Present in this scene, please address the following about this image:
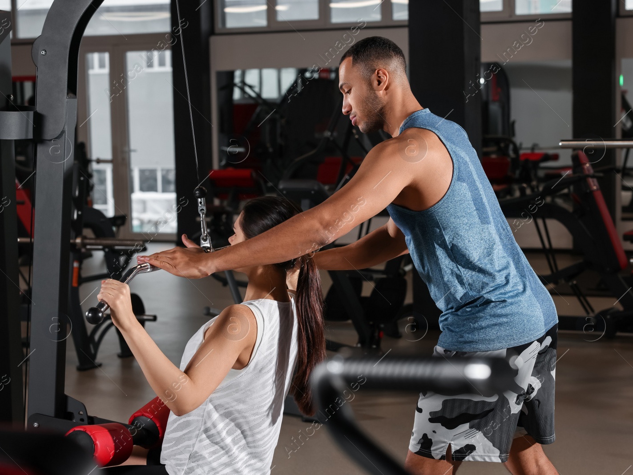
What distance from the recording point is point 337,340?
4.83 metres

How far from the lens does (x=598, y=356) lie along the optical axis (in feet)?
14.3

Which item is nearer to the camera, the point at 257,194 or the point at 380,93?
the point at 380,93

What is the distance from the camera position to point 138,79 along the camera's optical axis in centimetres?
910

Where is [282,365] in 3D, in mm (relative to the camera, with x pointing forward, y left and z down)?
(1589, 80, 299)

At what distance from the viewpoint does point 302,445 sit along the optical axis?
10.2 ft

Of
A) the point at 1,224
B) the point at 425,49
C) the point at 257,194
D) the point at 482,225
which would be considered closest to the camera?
the point at 482,225

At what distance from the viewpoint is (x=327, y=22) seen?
837cm

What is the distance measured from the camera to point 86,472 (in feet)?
2.51

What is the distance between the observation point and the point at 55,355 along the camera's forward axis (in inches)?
67.5

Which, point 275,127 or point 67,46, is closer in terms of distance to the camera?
point 67,46

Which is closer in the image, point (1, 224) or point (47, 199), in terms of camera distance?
point (47, 199)

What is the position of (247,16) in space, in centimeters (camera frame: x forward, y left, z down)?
(867, 88, -281)

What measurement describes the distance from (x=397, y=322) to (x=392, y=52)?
3.44m

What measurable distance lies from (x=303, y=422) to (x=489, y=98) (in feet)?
18.8

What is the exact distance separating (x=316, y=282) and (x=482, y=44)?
6746 mm

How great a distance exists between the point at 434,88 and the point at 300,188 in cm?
143

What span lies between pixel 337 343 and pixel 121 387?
4.26 feet

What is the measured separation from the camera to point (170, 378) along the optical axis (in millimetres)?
1349

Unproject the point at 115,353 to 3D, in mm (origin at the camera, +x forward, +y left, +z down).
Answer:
(4620, 1358, 785)

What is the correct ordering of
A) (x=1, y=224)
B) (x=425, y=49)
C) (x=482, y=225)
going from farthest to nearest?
(x=425, y=49) > (x=1, y=224) > (x=482, y=225)

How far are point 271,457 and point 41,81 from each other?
1056 millimetres

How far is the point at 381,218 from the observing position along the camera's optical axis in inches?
322
